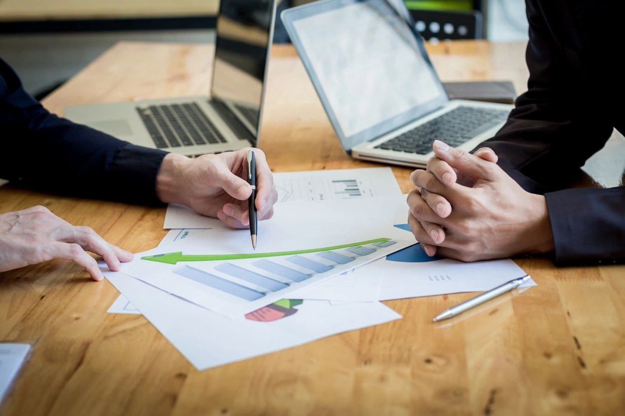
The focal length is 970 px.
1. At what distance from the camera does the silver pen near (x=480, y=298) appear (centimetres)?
97.1 cm
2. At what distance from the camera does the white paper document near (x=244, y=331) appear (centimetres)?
94.3 cm
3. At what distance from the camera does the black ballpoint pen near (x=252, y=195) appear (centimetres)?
113.0 cm
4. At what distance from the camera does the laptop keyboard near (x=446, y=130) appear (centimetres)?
140.5 cm
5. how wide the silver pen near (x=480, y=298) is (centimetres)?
0.8 cm
